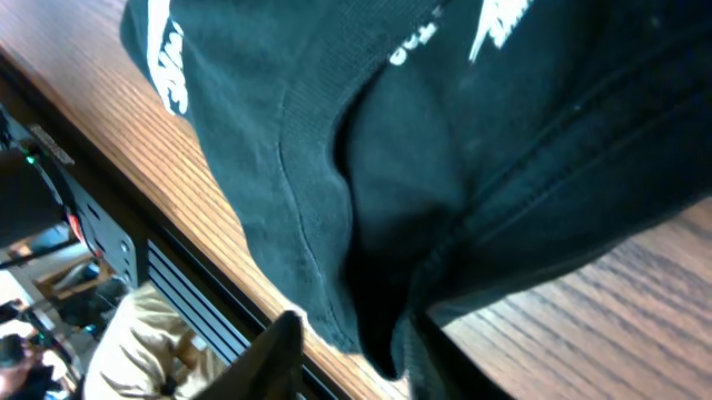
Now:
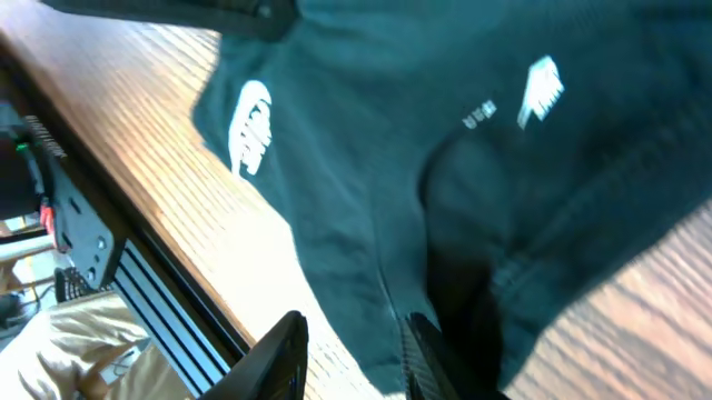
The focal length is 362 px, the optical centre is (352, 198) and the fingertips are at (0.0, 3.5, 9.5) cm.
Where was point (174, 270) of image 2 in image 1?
[198, 265]
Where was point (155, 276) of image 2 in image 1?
[179, 273]
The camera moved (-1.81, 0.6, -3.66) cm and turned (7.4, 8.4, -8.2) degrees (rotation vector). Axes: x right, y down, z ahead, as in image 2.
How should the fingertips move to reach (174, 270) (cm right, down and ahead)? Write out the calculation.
In image 1: (198, 265)
Lens distortion: small
With the camera's turn undone = (198, 265) rotated by (-7.4, -8.4, 8.2) degrees = (112, 293)
Parallax in x = 112 − 174 = -62 px
Pixels from centre = 112 − 352 = -240 px
Depth = (focal length × move right − pixels from centre × move ahead) ÷ parallax = (362 × (-1.81) − (-240) × (-3.66)) ÷ (-62) = (-655.22 − 878.4) ÷ (-62) = -1533.62 ÷ (-62) = 24.7 cm
Right of the camera ≈ -12.3 cm
Down from the camera ≈ 5.0 cm
From the fingertips = (right, down, depth) − fingertips = (-12.3, 5.0, 24.7) − (0.0, 3.5, 9.5) = (-12.3, 1.5, 15.2) cm
Is that point where the fingertips would close? no
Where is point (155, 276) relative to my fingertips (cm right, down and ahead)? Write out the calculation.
In image 1: (179, 273)
Lens distortion: small
With the camera's turn undone = (179, 273) rotated by (-7.4, -8.4, 8.2) degrees = (87, 299)
Parallax in x = 87 − 155 = -68 px
Pixels from centre = 87 − 352 = -265 px
Depth = (focal length × move right − pixels from centre × move ahead) ÷ parallax = (362 × (-1.81) − (-265) × (-3.66)) ÷ (-68) = (-655.22 − 969.9) ÷ (-68) = -1625.12 ÷ (-68) = 23.9 cm
Right of the camera ≈ -13.2 cm
Down from the camera ≈ 5.1 cm
From the fingertips = (right, down, depth) − fingertips = (-13.2, 5.1, 23.9) − (0.0, 3.5, 9.5) = (-13.2, 1.6, 14.4) cm
Is that point where the fingertips would close? no
